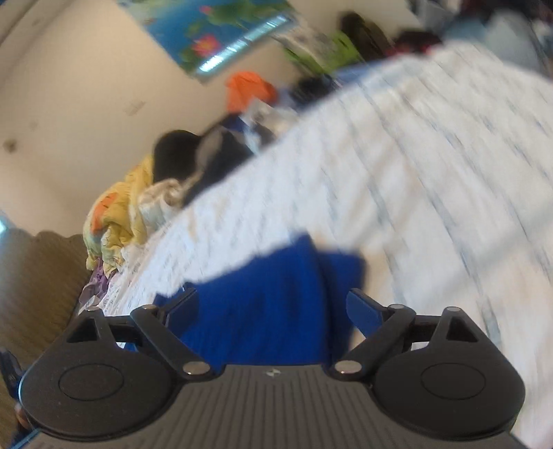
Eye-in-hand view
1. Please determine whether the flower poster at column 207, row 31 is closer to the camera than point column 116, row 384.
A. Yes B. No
B. No
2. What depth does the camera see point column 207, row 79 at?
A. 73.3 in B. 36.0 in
A. 73.3 in
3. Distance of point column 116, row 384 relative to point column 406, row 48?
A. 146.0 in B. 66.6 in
B. 66.6 in
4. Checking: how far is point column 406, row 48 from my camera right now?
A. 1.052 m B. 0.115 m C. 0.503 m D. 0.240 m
A. 1.052 m
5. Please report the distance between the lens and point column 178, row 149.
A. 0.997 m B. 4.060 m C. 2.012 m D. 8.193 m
A. 0.997 m
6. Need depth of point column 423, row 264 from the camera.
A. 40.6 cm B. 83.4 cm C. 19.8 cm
C. 19.8 cm
